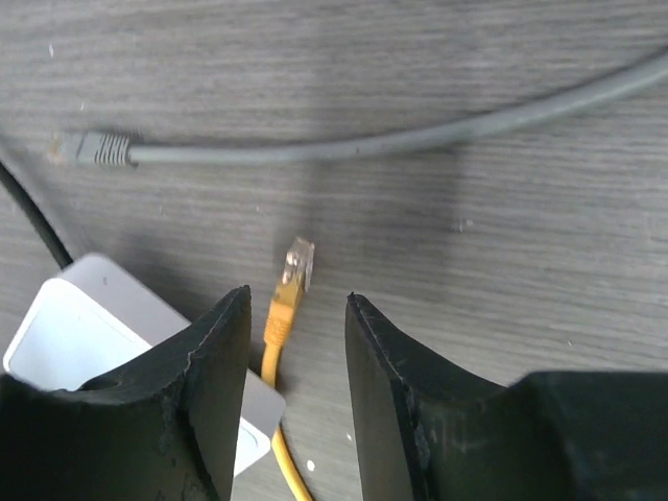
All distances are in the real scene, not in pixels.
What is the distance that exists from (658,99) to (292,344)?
5.53 inches

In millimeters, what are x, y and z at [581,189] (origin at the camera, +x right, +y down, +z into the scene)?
(69, -17, 130)

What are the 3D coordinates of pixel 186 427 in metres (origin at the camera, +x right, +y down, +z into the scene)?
(-0.024, 0.028, 0.070)

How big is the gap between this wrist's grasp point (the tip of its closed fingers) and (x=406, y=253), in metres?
0.042

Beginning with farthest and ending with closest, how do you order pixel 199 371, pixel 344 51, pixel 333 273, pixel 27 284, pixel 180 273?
pixel 27 284
pixel 180 273
pixel 333 273
pixel 344 51
pixel 199 371

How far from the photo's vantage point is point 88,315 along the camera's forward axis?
16.4 centimetres

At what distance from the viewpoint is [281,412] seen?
0.180 meters

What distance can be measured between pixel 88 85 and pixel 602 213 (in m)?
0.188

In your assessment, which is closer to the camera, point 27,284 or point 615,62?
point 615,62

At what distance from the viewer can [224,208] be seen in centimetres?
17.2

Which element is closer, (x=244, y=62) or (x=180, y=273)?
(x=244, y=62)

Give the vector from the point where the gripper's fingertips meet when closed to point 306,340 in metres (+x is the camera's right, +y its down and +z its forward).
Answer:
(0.002, 0.019, 0.032)

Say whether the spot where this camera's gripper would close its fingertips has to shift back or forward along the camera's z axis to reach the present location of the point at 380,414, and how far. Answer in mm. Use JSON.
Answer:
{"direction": "back", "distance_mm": 70}

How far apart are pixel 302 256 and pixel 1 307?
0.202 meters

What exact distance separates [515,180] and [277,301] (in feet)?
0.309

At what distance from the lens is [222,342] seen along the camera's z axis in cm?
10.1

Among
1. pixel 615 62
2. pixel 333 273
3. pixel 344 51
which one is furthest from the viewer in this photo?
pixel 333 273

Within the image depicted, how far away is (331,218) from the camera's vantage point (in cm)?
15.9

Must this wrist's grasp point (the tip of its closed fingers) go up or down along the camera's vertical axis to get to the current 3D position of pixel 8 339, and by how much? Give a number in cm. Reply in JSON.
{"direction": "down", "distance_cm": 3.7}

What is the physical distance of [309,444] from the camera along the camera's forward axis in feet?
0.655

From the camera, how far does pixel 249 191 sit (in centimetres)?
16.6

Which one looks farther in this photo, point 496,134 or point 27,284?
point 27,284

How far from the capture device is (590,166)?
127 mm

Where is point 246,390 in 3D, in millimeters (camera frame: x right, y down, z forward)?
(-35, 55, 175)

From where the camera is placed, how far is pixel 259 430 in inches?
6.71

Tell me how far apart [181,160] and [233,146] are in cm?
2.0

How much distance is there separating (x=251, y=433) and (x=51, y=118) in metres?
0.158
